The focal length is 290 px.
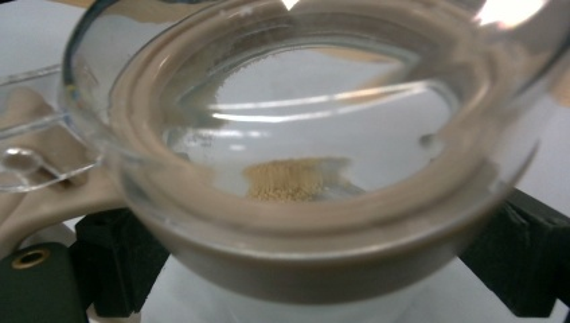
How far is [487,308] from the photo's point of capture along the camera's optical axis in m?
0.108

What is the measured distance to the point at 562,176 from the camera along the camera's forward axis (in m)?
0.139

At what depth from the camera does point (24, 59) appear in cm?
28.4

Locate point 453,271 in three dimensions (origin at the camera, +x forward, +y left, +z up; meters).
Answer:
(0.110, -0.064, -0.042)

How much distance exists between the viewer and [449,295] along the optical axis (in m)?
0.112

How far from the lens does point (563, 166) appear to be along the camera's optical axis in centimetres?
14.3

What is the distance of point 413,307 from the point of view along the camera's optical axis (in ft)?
0.344

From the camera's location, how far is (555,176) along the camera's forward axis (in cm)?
14.0

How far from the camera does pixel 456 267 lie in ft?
0.359

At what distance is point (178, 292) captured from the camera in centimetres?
12.5
